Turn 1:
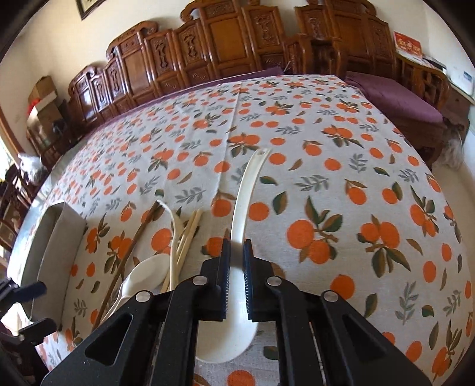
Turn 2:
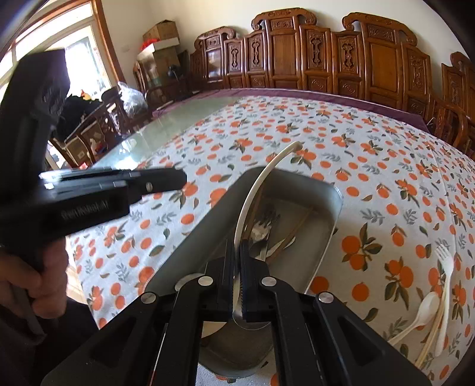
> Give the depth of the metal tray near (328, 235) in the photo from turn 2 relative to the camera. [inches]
around 7.6 inches
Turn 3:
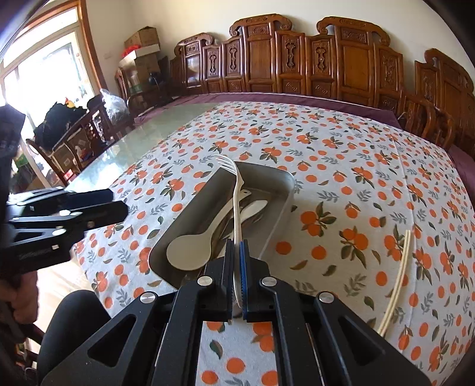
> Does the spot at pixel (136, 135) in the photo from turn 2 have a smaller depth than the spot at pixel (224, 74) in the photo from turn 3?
yes
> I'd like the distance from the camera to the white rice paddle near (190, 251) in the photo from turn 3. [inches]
around 8.8 inches
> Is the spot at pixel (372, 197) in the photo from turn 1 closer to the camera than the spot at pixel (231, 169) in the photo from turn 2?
yes
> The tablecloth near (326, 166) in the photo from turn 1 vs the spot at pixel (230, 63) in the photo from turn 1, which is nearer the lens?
the tablecloth near (326, 166) in the photo from turn 1
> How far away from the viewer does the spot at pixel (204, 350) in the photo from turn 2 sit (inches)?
around 5.3 inches
